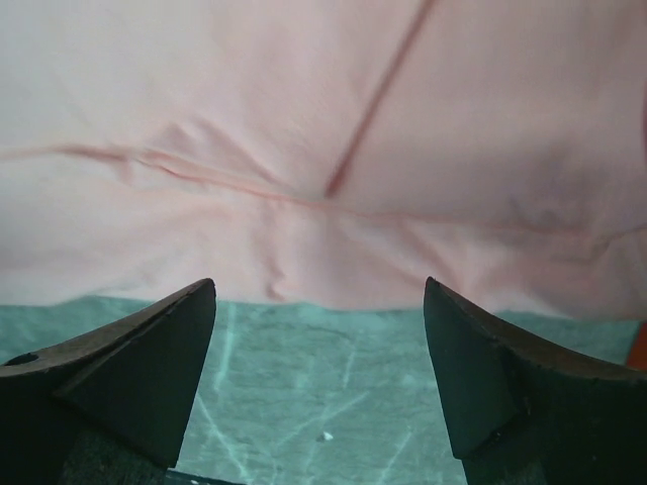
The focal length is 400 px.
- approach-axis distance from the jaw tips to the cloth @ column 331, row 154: 6.3 cm
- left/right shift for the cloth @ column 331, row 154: 0.5 cm right
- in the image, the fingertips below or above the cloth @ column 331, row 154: below
